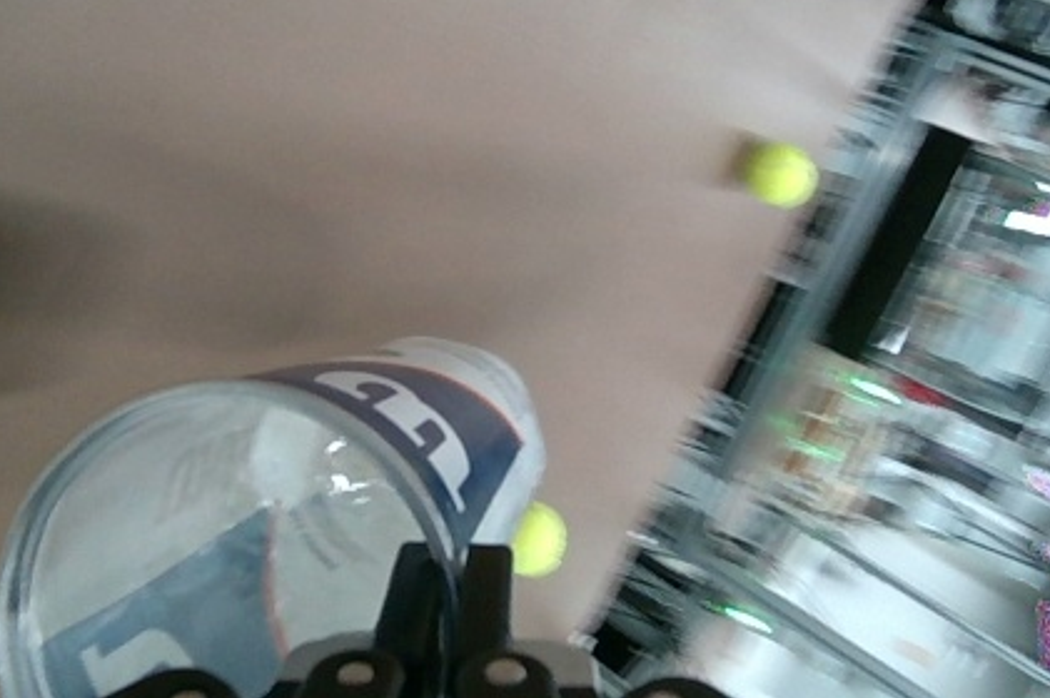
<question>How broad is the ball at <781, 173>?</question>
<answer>7.9 centimeters.</answer>
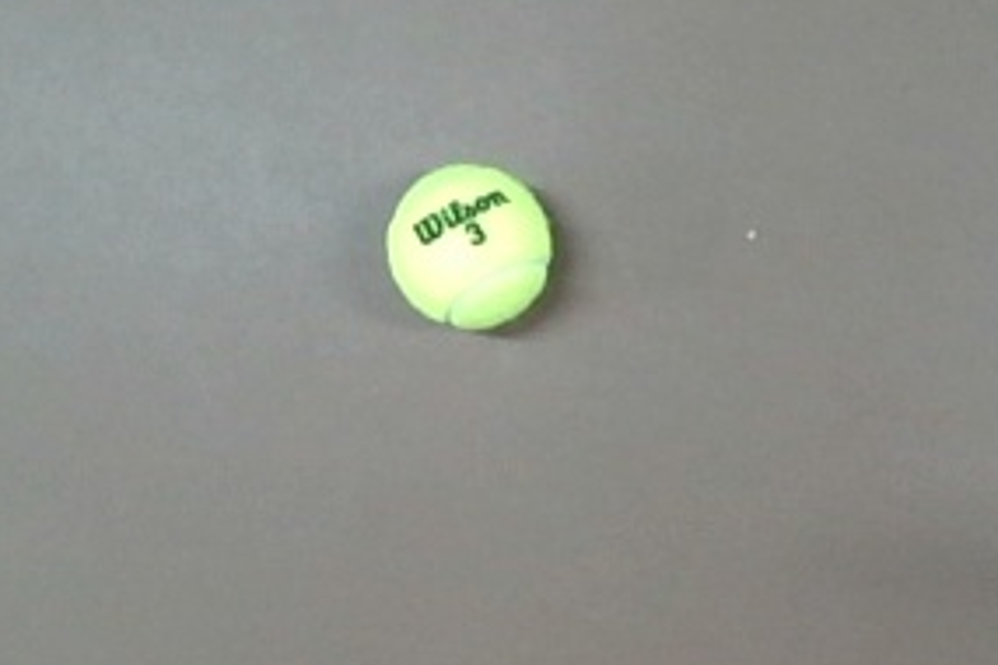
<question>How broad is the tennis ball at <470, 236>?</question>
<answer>6.8 centimeters.</answer>
